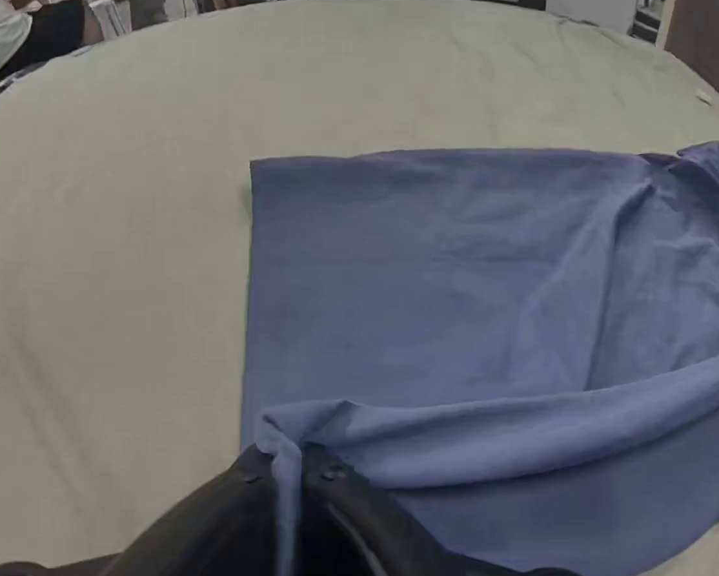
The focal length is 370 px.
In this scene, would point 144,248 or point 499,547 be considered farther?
point 144,248

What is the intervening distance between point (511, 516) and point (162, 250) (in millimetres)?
261

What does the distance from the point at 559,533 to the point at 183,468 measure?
0.599 feet

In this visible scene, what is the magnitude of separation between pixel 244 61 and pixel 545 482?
54.8 centimetres

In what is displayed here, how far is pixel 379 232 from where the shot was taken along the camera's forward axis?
0.777 feet

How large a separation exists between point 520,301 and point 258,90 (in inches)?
13.71

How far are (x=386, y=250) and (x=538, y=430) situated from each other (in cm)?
13.4

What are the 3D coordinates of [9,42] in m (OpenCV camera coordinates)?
(-1.106, -0.862, 0.636)

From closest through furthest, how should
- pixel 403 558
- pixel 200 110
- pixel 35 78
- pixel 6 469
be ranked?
pixel 403 558
pixel 6 469
pixel 200 110
pixel 35 78

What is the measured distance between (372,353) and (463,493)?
0.273ft

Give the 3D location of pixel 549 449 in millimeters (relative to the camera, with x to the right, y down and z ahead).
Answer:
(88, 70, 143)

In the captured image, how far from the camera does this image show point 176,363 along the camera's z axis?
0.598 feet

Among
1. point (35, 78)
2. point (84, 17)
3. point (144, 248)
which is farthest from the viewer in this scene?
point (84, 17)

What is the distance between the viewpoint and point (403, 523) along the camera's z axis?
0.237ft

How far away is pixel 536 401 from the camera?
15.4 cm

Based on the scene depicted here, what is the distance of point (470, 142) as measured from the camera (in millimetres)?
312

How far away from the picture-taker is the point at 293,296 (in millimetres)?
210

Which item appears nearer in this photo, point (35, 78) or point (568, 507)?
point (568, 507)

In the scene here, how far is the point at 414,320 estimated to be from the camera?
0.202 metres

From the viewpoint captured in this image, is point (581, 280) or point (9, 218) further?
point (9, 218)

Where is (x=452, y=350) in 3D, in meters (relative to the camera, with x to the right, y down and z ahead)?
(0.050, 0.033, 0.192)

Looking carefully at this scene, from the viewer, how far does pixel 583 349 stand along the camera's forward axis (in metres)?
0.192

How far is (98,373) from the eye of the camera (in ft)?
0.569
